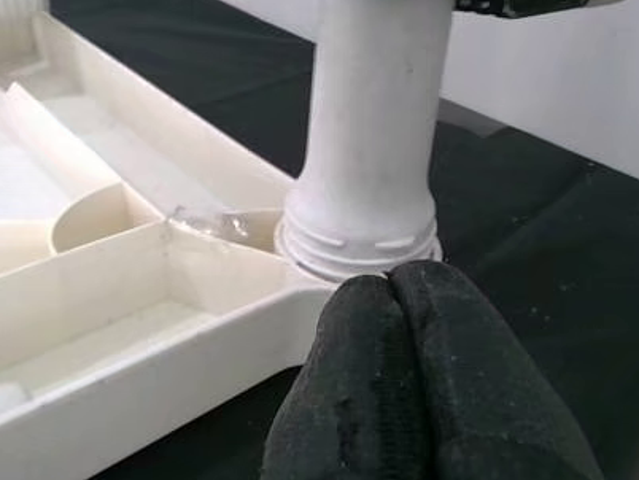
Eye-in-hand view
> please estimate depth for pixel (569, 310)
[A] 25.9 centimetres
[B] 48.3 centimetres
[A] 25.9 centimetres
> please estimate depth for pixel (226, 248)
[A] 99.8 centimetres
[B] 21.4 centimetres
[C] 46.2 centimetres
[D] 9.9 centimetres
[B] 21.4 centimetres
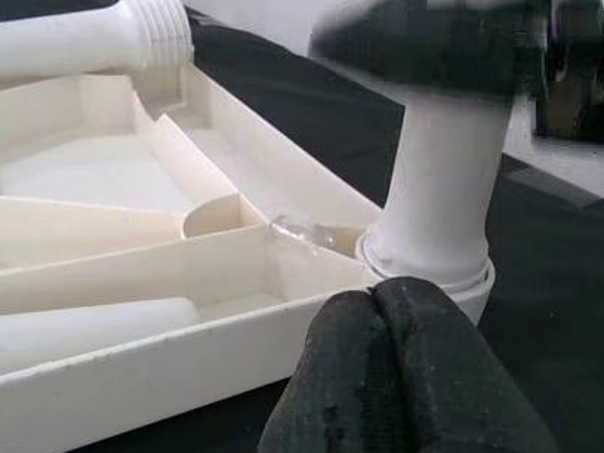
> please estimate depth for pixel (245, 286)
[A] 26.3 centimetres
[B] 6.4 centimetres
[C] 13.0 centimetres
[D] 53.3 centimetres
[A] 26.3 centimetres
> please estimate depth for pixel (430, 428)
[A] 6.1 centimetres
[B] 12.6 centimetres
[A] 6.1 centimetres
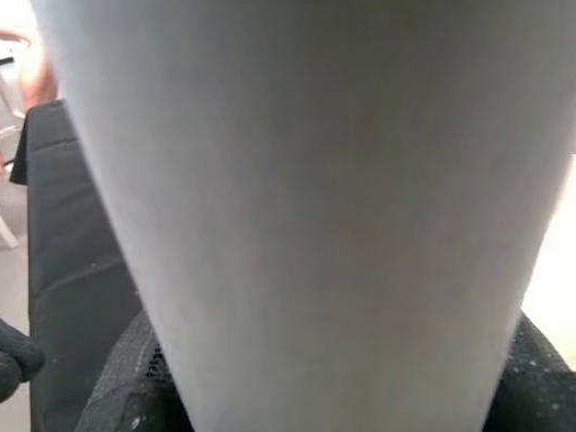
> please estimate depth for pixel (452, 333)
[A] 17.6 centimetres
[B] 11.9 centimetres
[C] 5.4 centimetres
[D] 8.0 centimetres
[C] 5.4 centimetres
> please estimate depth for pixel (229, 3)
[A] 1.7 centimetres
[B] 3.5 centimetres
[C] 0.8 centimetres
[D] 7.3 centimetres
[B] 3.5 centimetres
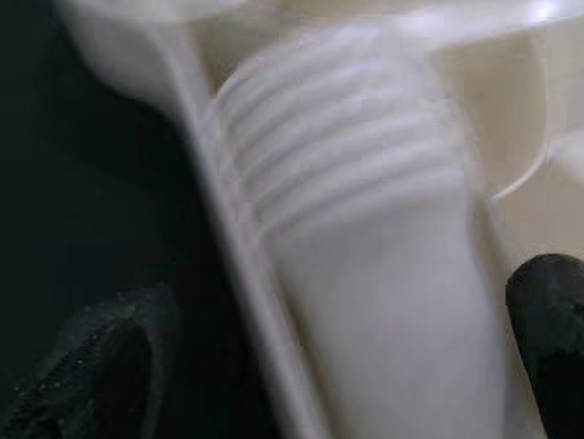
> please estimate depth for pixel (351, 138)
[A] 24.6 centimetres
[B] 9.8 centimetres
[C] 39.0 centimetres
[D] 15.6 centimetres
[B] 9.8 centimetres
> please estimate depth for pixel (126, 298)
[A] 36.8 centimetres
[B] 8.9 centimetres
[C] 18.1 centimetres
[B] 8.9 centimetres
